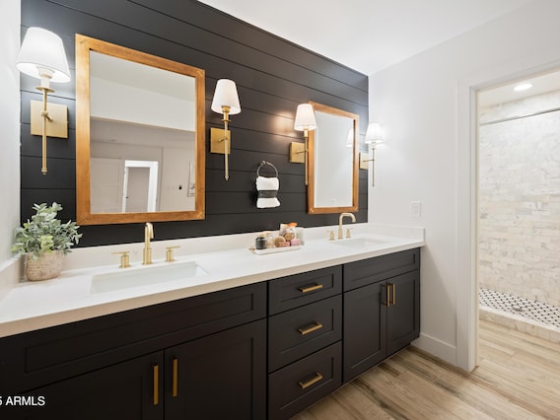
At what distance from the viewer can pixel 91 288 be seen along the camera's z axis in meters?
1.14

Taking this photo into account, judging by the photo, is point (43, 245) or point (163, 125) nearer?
point (43, 245)

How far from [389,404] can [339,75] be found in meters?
2.57

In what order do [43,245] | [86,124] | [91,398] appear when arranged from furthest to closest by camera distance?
[86,124] > [43,245] > [91,398]

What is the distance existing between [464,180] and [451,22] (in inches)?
44.2

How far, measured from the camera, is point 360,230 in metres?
2.56

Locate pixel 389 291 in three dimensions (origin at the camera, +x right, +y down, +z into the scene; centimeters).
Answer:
(80, 59, 189)

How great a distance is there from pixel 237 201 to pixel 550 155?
11.2 ft

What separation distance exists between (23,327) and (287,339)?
1.03m

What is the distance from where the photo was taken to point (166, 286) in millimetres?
1078

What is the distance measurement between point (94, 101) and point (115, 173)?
37 centimetres

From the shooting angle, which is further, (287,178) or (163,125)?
(287,178)

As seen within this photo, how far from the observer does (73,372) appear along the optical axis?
0.90m

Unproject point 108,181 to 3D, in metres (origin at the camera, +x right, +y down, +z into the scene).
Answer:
(-0.89, -0.15, 1.43)

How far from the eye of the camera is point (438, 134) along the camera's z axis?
2.08 m

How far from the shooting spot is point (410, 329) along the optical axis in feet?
6.88

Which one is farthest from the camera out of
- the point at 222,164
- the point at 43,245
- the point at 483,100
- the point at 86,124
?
the point at 483,100

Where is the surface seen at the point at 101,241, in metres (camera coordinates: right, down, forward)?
(-0.93, 0.16, 1.43)

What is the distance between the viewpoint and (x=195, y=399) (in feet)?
3.67

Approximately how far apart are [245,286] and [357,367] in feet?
3.45

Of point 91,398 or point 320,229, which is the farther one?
point 320,229

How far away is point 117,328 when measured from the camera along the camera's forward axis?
0.96 metres

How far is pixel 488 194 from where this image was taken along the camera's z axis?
3.28 metres
